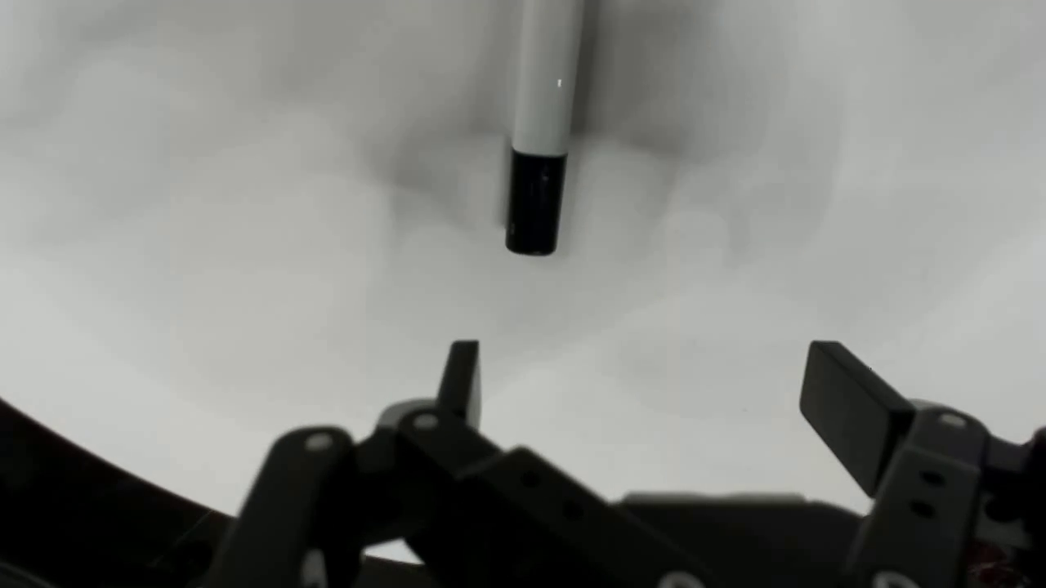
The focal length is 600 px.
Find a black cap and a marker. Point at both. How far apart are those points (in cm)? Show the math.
Black cap: at (539, 172), depth ≈ 20.5 cm
Marker: at (550, 43), depth ≈ 19.1 cm
Gap across the image ≈ 3.8 cm
Depth gap = 20.5 − 19.1 = 1.4 cm
Total distance = √(gap across the image² + depth gap²) = √(3.8² + 1.4²) = 4.0 cm
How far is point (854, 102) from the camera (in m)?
0.207
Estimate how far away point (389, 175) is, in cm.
21.0
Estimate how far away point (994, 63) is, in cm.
20.3
